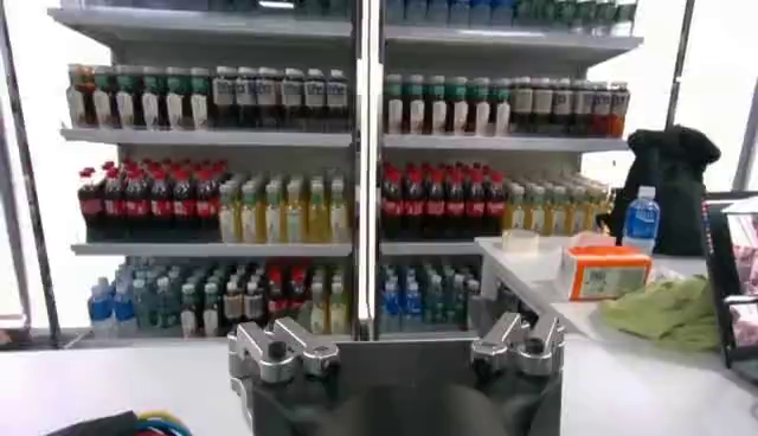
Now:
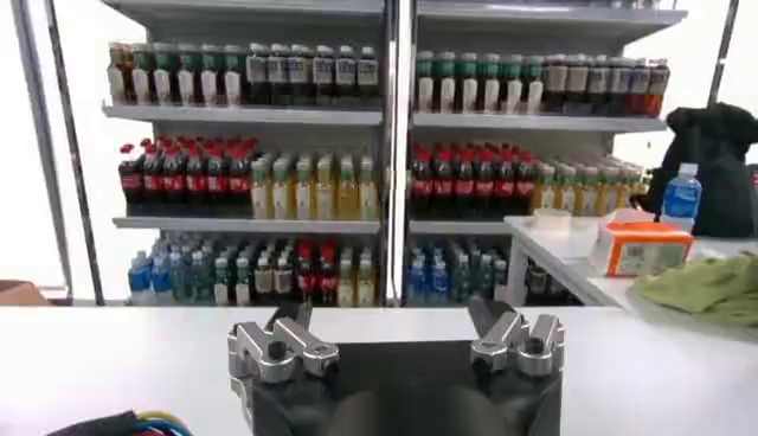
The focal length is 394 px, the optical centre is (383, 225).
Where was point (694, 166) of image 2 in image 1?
[652, 189]
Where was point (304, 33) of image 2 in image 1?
[272, 56]
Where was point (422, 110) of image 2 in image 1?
[392, 132]
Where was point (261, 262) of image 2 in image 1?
[230, 287]
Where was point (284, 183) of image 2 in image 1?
[254, 205]
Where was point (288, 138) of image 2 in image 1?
[257, 160]
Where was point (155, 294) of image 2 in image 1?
[118, 323]
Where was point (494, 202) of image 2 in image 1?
[466, 221]
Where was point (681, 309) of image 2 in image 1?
[641, 335]
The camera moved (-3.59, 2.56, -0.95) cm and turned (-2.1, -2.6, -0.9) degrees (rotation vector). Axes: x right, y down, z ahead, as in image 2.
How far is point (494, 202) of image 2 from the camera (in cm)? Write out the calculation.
In image 1: (466, 221)
Lens distortion: small
Without the rotation = (466, 221) rotated by (2.1, 2.6, 0.9) degrees = (485, 208)
Parallax in x = 485 - 494 = -9 px, too small to triangulate
Depth by eye ~ 135.7 cm
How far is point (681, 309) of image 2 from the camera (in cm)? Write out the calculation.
In image 1: (641, 335)
Lens distortion: small
Without the rotation = (641, 335) rotated by (2.1, 2.6, 0.9) degrees = (663, 327)
Parallax in x = 663 - 681 = -18 px
Pixels from centre = 663 - 383 = 280 px
Depth = (focal length * move right - pixels from centre * move ahead) / parallax = (394 * (-3.59) - 280 * (-0.95)) / (-18) = (-1414.46 - (-266)) / (-18) = -1148.46 / (-18) = 63.8 cm
